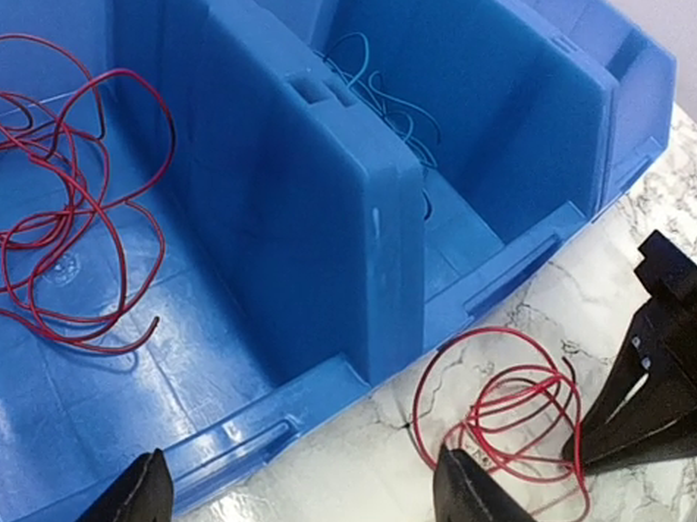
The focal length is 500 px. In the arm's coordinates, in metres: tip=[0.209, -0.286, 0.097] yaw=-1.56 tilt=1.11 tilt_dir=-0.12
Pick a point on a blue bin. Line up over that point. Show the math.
Blue bin: pixel (310, 280)
Going straight down, the gripper lands at: (246, 510)
Offset right in the image ~ 0.008 m
Offset up in the image ~ 0.061 m
Image right, in the arm's axes = (cos(yaw), sin(yaw)) = (cos(-1.56), sin(-1.56)) = (0.011, -1.000)
Image up, in the arm's axes = (-sin(yaw), cos(yaw)) = (1.000, 0.011)
Move = offset right * image right + offset up * image up = 0.008 * (0.011, -1.000) + 0.061 * (1.000, 0.011) = (0.061, -0.007) m
New position = tip + move = (0.209, -0.286) + (0.061, -0.007) = (0.270, -0.293) m
Distance to move = sqrt(0.061**2 + (-0.007)**2) = 0.061 m
Lined up before moving (within 0.02 m)? 0.061 >= 0.02, so no
